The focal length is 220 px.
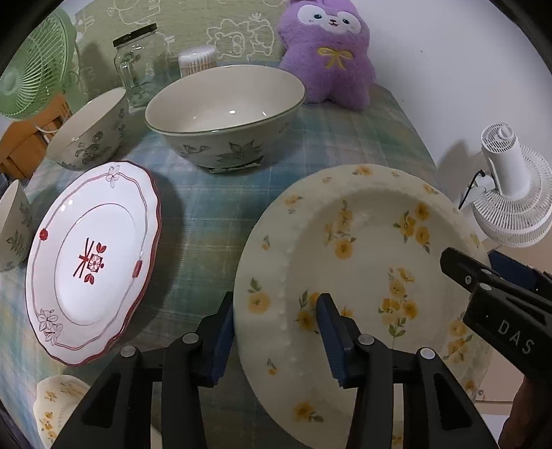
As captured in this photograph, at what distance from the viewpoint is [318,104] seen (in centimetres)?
25.9

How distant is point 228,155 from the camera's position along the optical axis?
5.37 inches

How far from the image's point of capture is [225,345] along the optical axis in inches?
3.21

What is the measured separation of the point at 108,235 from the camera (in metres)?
0.145

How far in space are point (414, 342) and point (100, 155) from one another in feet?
1.097

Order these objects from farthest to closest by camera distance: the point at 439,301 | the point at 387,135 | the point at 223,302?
the point at 387,135, the point at 439,301, the point at 223,302

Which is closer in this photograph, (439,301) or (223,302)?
(223,302)

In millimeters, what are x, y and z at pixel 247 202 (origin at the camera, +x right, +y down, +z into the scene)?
(-23, -17, 171)

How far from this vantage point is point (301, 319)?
110mm

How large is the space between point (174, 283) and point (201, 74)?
0.623ft

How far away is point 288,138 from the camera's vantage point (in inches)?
8.45

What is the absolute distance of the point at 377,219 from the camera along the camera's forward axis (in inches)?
5.94

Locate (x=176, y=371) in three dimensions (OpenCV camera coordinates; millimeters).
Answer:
(-34, 49, 54)

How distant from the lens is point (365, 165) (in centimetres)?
15.5

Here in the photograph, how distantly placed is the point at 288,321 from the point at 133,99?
387 millimetres

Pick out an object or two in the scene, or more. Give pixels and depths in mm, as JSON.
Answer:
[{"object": "yellow-flowered plate", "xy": [362, 278], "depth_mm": 137}]

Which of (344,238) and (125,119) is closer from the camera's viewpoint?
(344,238)

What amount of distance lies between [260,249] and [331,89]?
0.240 meters
